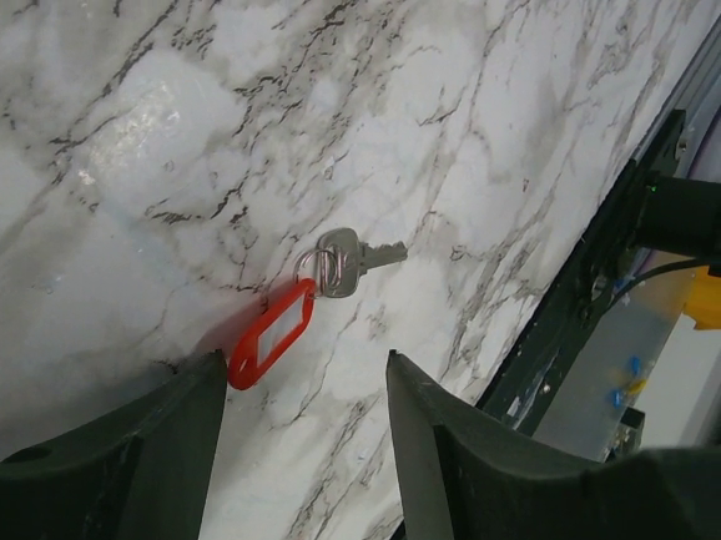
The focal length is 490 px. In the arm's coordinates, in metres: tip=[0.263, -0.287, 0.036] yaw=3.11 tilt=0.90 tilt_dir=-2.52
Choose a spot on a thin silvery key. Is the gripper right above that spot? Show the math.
Thin silvery key: pixel (353, 256)
Spot straight below the gripper: (272, 350)
Error right in the picture: about 0.042 m
Error up in the picture: about 0.022 m
Picture right, in the arm's axes = (cos(yaw), sin(yaw)) = (cos(3.11), sin(3.11)) = (-1.000, 0.032)
Picture up, in the arm's axes = (-sin(yaw), cos(yaw)) = (-0.032, -1.000)
Move = error right * picture right + error up * picture up = 0.042 * (-1.000, 0.032) + 0.022 * (-0.032, -1.000) = (-0.043, -0.021) m
New position = tip + move = (0.263, -0.287) + (-0.043, -0.021) = (0.220, -0.308) m
Distance to move = sqrt((-0.043)^2 + (-0.021)^2) = 0.048 m
Lined up (within 0.02 m)? 0.048 >= 0.02, so no
